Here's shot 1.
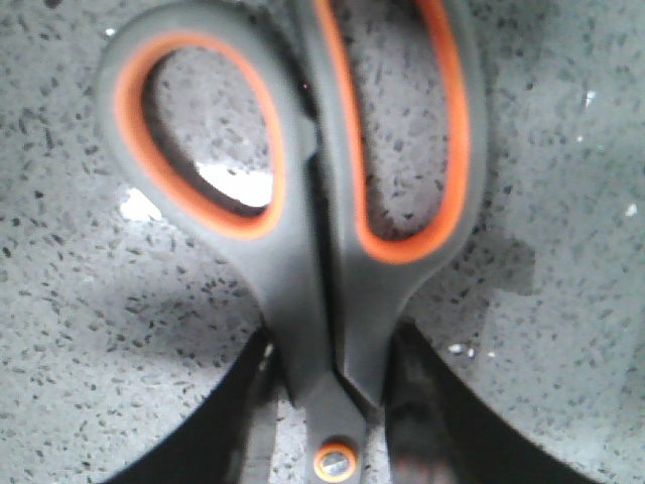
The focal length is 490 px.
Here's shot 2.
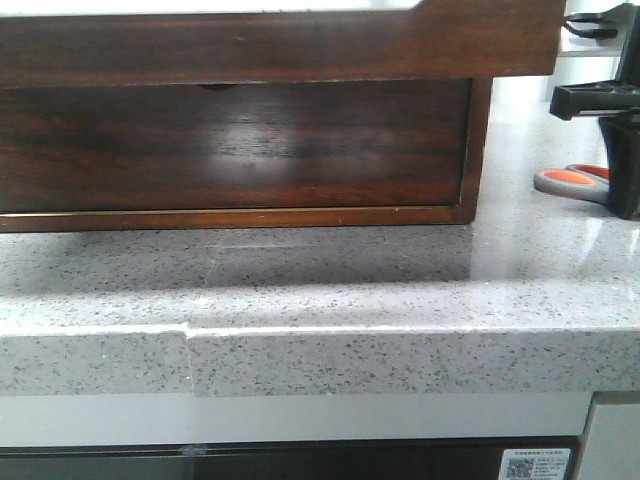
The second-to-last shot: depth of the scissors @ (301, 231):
4.0 inches
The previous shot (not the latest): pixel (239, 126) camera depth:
4.3 inches
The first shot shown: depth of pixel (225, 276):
4.8 inches
